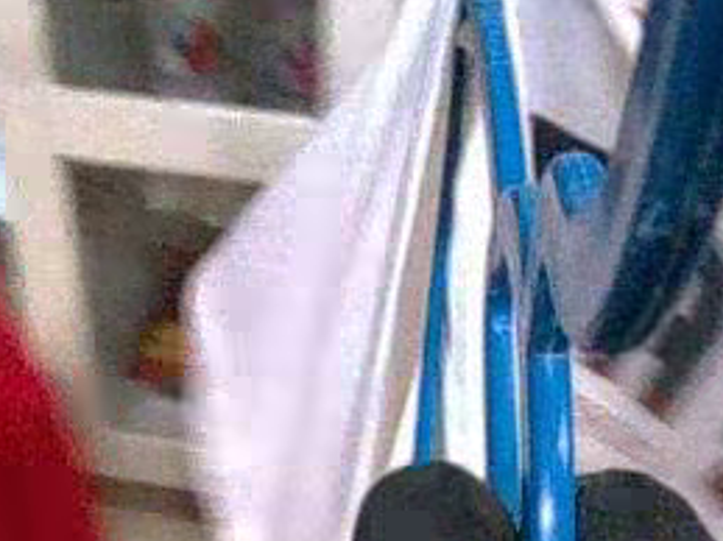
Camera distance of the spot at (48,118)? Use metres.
1.018 m.
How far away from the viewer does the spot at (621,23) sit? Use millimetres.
372 mm.
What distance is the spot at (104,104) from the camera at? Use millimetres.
988 mm.
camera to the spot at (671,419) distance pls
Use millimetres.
415 mm.
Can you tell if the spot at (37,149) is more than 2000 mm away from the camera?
Nope.
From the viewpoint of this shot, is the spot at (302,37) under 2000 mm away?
Yep.
